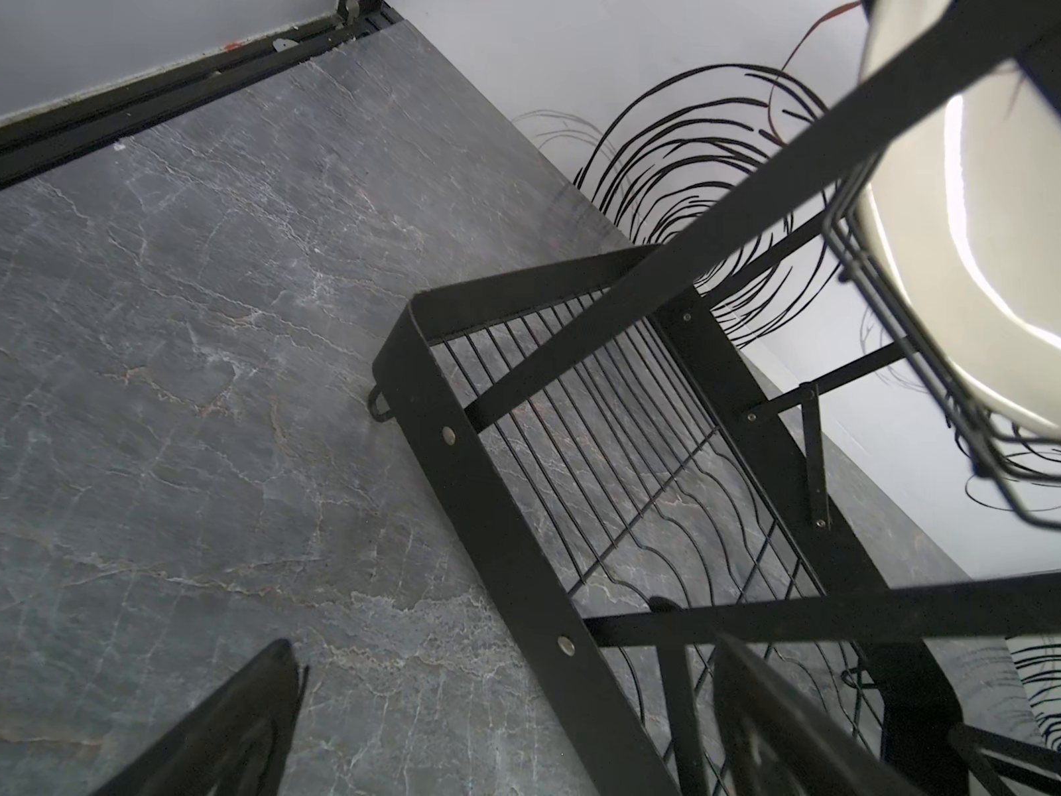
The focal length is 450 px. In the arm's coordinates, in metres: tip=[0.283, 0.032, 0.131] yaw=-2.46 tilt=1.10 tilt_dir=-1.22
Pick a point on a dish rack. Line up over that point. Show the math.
Dish rack: pixel (656, 534)
Where the gripper would land: (338, 678)
Error right in the image ≈ 0.208 m
Error up in the image ≈ 0.084 m
Image right, in the arm's axes = (cos(yaw), sin(yaw)) = (cos(-2.46), sin(-2.46)) = (-0.777, -0.630)
Image up, in the arm's axes = (-sin(yaw), cos(yaw)) = (0.630, -0.777)
Move = error right × image right + error up × image up = 0.208 × (-0.777, -0.630) + 0.084 × (0.630, -0.777) = (-0.109, -0.196) m
New position = tip + move = (0.283, 0.032) + (-0.109, -0.196) = (0.174, -0.164) m
Length of the move = √((-0.109)² + (-0.196)²) = 0.224 m
Lined up before the move (within 0.02 m)? 0.224 ≥ 0.02, so no
